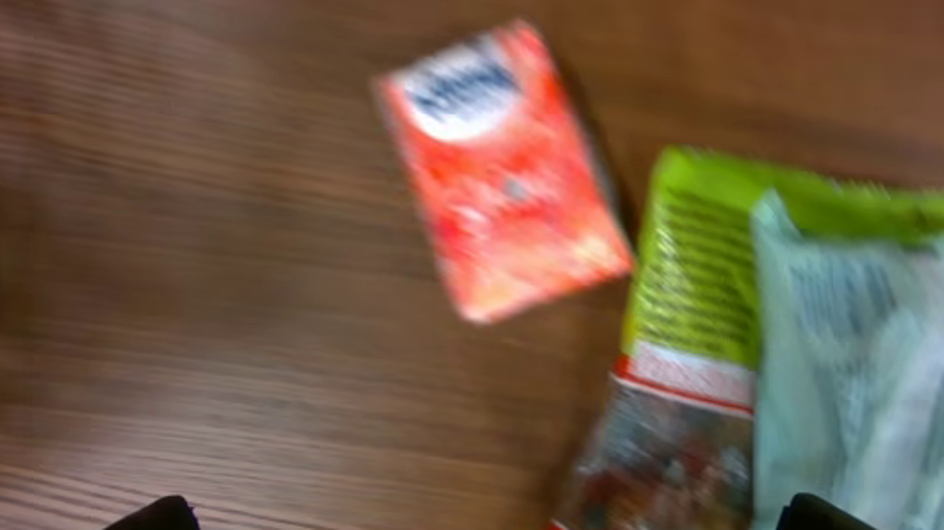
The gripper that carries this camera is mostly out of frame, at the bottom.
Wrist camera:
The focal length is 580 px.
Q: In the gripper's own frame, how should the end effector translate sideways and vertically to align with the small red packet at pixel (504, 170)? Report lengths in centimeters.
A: right 0.4cm, up 3.9cm
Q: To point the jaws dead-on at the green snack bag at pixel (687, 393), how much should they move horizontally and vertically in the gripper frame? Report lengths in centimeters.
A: right 6.4cm, down 3.0cm
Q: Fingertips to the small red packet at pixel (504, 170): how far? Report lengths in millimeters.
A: approx. 102mm
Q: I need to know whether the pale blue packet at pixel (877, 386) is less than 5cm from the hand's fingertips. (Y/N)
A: N
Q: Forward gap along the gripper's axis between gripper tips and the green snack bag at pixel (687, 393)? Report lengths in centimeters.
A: approx. 8.7cm
